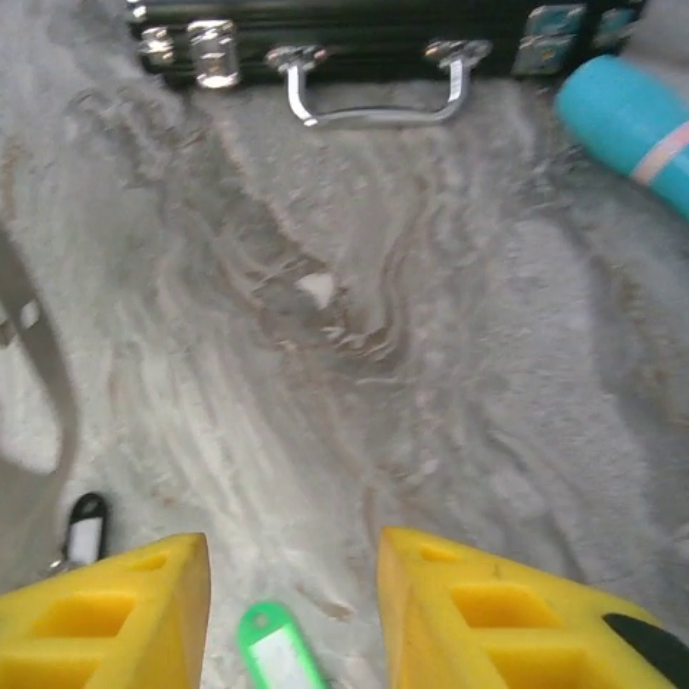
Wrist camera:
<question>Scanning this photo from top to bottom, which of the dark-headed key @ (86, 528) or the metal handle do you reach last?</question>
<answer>the dark-headed key</answer>
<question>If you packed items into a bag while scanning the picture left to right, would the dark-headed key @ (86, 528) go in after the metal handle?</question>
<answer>no</answer>
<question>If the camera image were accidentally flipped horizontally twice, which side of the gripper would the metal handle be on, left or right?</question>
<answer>right</answer>
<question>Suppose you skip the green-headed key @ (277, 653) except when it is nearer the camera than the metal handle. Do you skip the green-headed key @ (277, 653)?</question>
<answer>no</answer>
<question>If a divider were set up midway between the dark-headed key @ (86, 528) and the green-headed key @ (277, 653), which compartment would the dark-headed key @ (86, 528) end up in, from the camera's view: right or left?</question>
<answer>left</answer>
